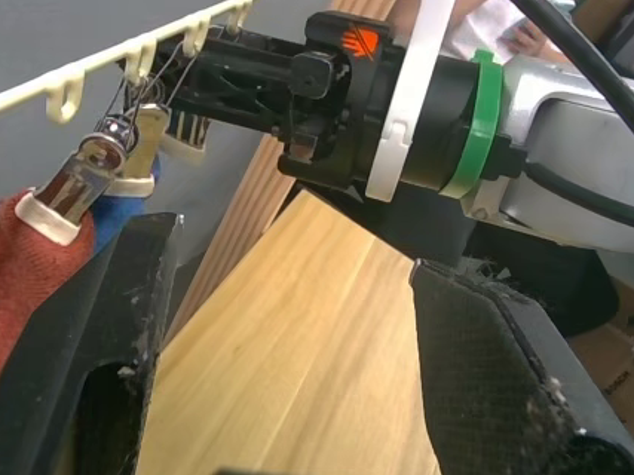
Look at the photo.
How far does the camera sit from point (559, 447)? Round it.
7 centimetres.
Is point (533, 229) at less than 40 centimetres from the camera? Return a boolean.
True
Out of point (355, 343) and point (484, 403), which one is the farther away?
Point (355, 343).
